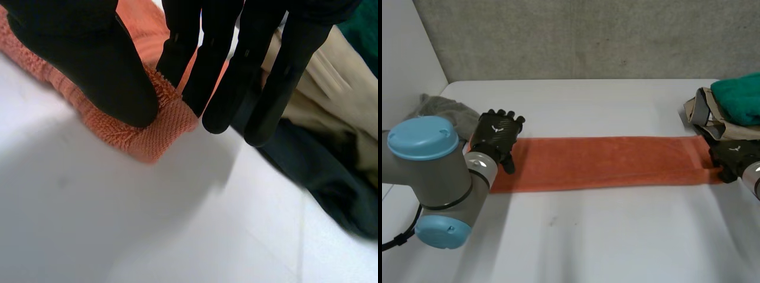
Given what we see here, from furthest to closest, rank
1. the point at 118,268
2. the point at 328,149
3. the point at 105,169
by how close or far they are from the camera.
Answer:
the point at 328,149, the point at 105,169, the point at 118,268

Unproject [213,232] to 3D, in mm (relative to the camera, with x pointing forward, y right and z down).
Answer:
(130, 15, 52)

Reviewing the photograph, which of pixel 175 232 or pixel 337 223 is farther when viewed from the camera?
pixel 337 223

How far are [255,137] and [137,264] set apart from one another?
82 mm

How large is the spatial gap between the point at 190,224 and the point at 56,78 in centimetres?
10.5

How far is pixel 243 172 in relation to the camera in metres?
0.176

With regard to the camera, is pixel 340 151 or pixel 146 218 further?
pixel 340 151

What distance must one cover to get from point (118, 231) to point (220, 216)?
62 mm

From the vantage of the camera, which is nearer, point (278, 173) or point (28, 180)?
point (28, 180)

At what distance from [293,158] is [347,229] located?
0.082 metres

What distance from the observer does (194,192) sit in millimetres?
140

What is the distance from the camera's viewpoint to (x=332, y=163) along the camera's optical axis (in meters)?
0.186

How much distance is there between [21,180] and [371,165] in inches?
9.24

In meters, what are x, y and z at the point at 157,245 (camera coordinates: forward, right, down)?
(0.109, -0.014, 0.050)

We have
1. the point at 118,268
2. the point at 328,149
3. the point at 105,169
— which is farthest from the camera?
the point at 328,149

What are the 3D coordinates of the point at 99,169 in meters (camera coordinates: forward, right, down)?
(0.116, -0.043, 0.015)

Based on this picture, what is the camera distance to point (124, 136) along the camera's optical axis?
0.121 meters

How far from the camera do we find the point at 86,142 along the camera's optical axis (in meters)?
0.120

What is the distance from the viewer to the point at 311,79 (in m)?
0.152

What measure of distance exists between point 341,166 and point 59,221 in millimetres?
199

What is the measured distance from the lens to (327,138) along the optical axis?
0.637 ft

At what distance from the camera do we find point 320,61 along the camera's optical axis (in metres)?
0.146

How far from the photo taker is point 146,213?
11.5 centimetres
